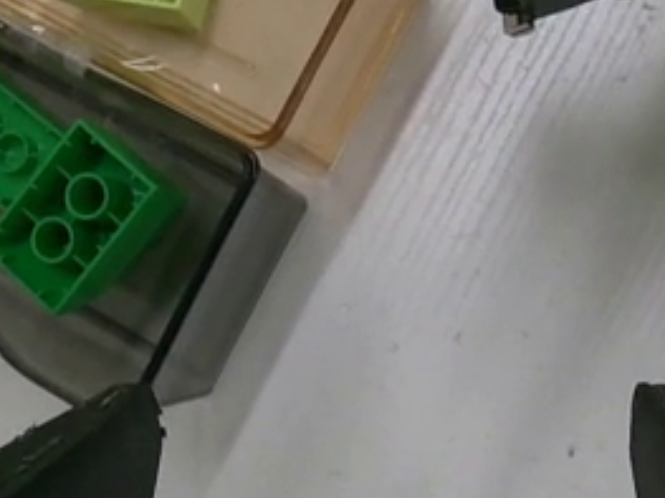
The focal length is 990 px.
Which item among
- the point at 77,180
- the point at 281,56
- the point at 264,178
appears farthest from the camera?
the point at 281,56

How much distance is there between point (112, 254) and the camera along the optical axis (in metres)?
0.286

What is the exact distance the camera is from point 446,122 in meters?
0.309

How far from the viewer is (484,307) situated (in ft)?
0.986

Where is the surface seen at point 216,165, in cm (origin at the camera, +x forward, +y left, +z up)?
(32.1, 3.6, 2.6)

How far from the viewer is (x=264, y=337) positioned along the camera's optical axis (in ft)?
1.038

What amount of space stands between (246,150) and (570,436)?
0.128m

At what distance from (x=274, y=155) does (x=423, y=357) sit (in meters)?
0.078

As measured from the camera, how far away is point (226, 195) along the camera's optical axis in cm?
32.1

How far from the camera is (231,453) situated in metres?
0.315

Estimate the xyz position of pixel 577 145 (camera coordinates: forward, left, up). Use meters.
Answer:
(0.298, -0.075, 0.032)

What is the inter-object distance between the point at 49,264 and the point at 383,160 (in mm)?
104

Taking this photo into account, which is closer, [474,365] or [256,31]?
[474,365]

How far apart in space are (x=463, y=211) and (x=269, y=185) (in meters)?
0.068

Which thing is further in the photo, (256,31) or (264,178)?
(256,31)

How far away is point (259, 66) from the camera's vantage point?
1.063 feet

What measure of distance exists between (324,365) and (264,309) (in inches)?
1.04

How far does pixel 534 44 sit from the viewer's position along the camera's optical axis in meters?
0.304

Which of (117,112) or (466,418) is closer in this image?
(466,418)

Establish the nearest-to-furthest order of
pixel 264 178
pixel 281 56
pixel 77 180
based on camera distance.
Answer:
pixel 264 178, pixel 77 180, pixel 281 56

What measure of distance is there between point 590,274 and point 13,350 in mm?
165

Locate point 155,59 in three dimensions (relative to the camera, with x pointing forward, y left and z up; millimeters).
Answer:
(331, 57, 61)

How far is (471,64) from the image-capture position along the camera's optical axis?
30.9 cm
